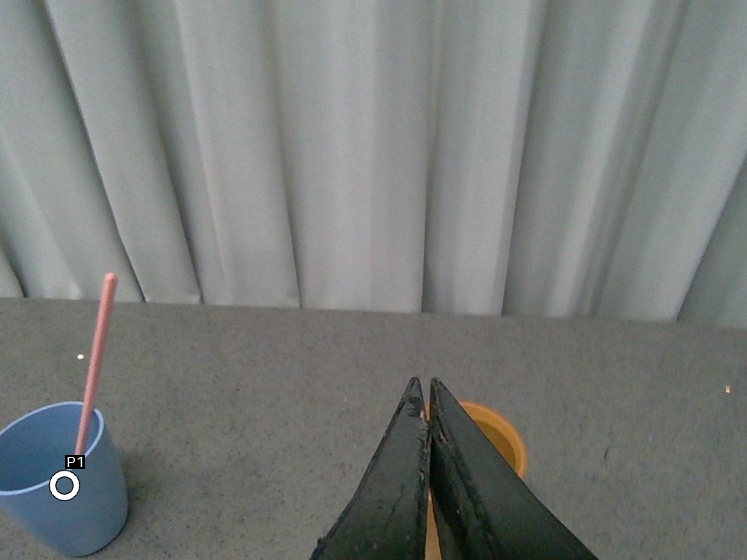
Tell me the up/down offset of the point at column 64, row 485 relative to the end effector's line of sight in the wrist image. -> 19.8 centimetres down
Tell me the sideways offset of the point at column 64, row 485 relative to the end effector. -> 21.4 centimetres left
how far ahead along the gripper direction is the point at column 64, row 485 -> about 12.1 centimetres
